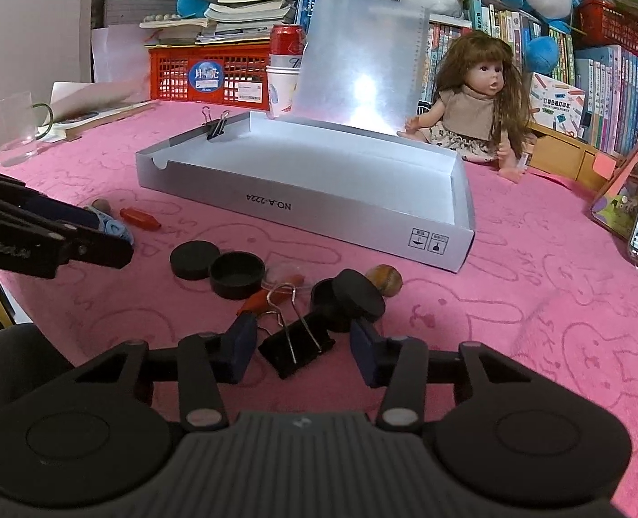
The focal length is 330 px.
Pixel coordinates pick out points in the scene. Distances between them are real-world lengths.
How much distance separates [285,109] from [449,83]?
1.006ft

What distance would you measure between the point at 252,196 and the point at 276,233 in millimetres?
35

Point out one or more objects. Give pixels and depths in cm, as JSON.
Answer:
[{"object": "black binder clip", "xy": [296, 350], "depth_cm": 15.9}, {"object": "empty grey cardboard box", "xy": [307, 219], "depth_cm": 25.1}, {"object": "small black jar", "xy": [352, 300], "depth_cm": 17.5}, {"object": "brown stone", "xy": [386, 280], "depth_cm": 19.8}]

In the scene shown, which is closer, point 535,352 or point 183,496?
point 183,496

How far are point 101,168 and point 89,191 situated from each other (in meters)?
0.067

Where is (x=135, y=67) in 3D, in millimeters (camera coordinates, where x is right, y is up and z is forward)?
(-460, 480, 652)

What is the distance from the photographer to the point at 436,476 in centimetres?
4.3

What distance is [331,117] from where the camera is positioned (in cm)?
56.1

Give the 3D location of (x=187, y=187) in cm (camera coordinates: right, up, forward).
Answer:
(-11.5, 6.2, 27.4)

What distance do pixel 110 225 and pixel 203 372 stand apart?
19.9 centimetres

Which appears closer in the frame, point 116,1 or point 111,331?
point 111,331

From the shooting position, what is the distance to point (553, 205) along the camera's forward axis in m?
0.405

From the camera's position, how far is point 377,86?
1.762 ft

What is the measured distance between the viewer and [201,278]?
202 mm

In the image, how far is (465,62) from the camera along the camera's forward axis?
42.5 cm

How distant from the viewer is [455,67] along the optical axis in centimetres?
44.8

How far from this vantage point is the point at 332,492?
0.041 m

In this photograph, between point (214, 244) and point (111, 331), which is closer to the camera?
point (111, 331)
